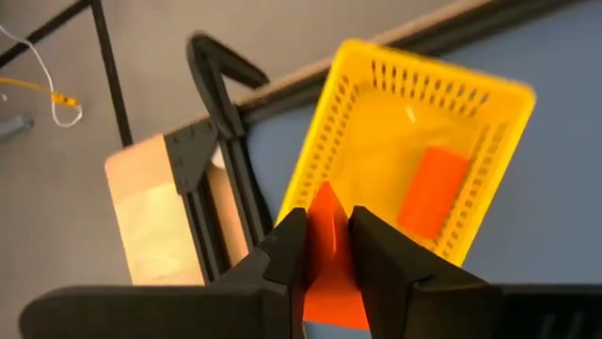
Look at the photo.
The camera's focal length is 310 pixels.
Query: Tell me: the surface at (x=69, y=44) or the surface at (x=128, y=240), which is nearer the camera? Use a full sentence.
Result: In this photo, of the surface at (x=69, y=44) and the surface at (x=128, y=240), the one closer to the camera is the surface at (x=128, y=240).
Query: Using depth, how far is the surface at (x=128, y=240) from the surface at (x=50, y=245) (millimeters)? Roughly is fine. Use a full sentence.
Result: Between the surface at (x=128, y=240) and the surface at (x=50, y=245), the distance is 1832mm.
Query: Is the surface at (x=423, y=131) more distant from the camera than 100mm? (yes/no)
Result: Yes.
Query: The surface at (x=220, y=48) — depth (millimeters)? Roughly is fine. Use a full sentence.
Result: In this image, the depth of the surface at (x=220, y=48) is roughly 263mm.
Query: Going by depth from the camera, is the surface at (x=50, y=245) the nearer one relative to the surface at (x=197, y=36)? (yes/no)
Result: No.
